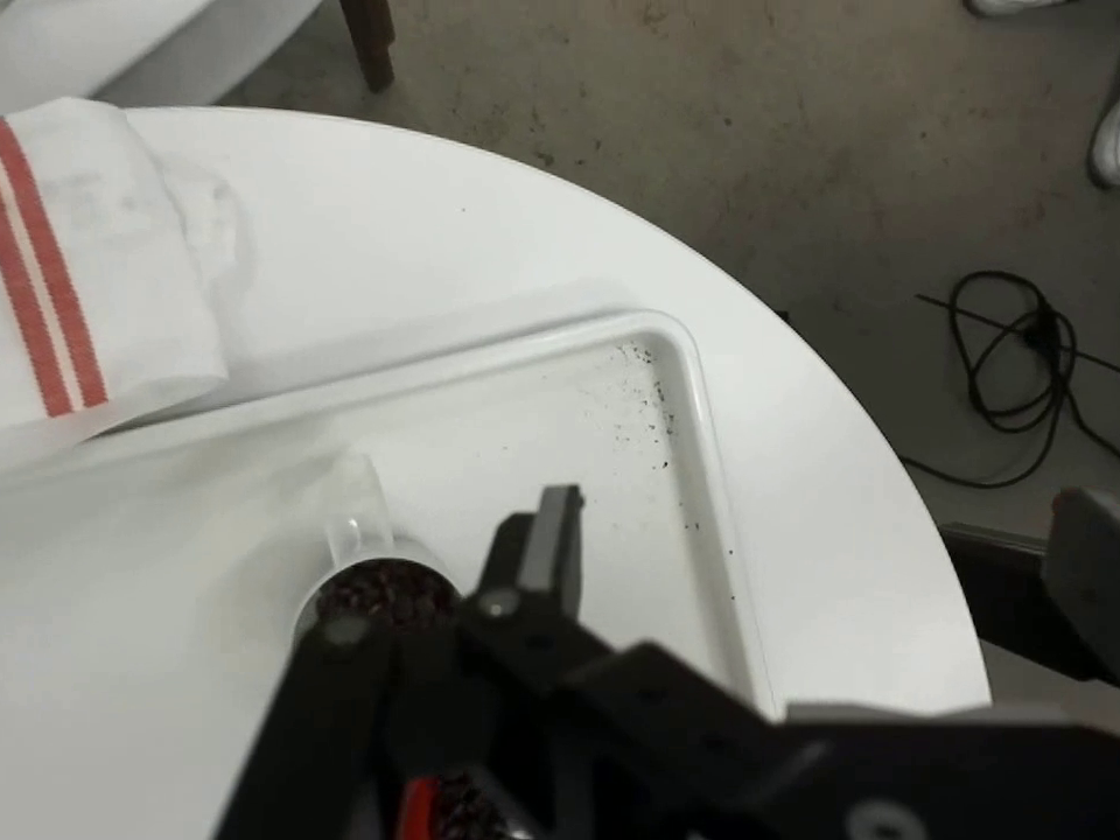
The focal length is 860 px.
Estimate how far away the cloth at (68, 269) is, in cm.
40.9
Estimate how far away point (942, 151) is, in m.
1.486
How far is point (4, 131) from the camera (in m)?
0.392
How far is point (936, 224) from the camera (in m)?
1.489
